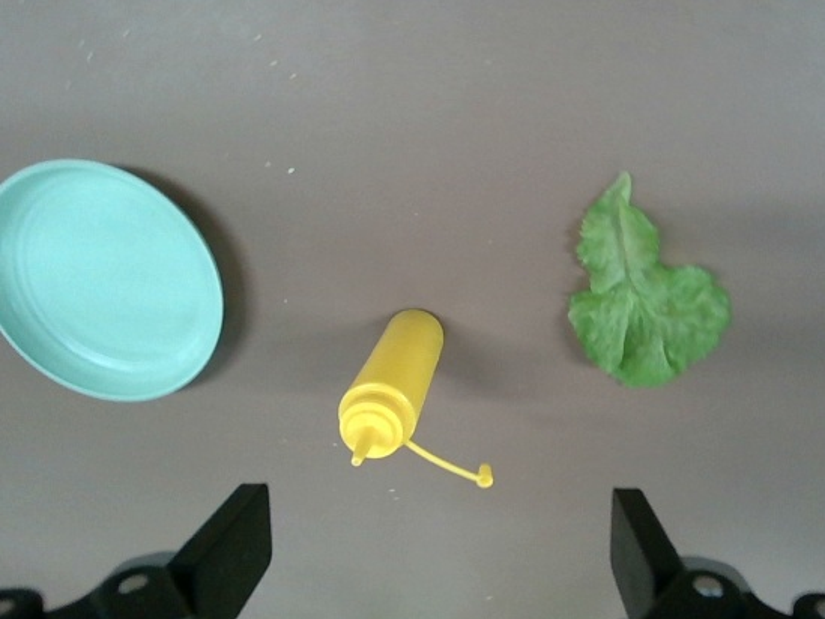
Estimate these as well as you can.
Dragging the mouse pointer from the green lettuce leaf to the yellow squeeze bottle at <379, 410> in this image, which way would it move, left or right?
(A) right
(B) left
(B)
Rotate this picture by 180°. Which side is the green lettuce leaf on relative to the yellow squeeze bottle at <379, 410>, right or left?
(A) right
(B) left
(B)
